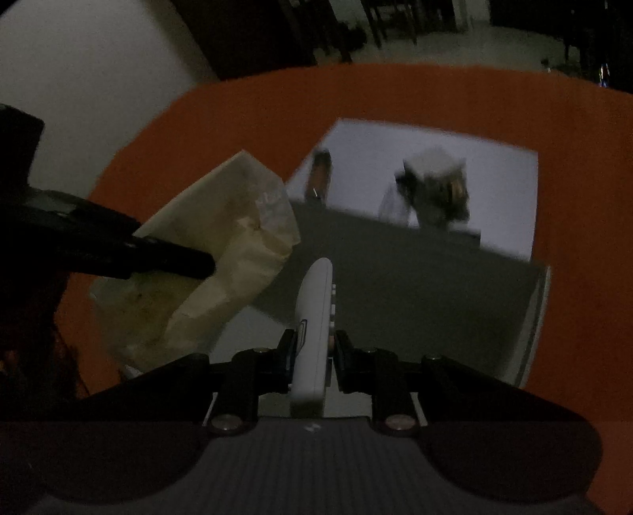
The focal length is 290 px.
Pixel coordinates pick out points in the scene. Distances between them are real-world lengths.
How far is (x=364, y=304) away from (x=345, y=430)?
0.264 m

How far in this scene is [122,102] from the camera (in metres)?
1.066

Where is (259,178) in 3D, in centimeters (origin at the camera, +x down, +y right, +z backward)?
(-6.4, -4.3, -20.0)

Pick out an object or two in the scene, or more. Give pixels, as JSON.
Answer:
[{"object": "white remote control", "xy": [317, 317]}]

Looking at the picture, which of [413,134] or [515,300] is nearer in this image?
[515,300]

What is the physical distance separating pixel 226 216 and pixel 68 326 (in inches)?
28.03

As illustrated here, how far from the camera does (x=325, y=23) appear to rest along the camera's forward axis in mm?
1438

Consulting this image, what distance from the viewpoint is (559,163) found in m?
0.320

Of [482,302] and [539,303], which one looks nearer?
[539,303]

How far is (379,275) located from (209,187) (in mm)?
180

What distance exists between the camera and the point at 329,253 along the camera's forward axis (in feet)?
1.007

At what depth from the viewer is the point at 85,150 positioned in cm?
100.3

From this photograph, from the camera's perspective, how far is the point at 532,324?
0.145 m

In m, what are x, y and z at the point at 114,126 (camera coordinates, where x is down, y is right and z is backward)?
(-0.712, -1.022, -1.087)

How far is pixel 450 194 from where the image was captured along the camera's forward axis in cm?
31.1

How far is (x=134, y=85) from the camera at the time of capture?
42.39 inches

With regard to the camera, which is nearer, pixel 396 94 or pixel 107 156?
pixel 396 94

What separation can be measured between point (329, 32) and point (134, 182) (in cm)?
164.5
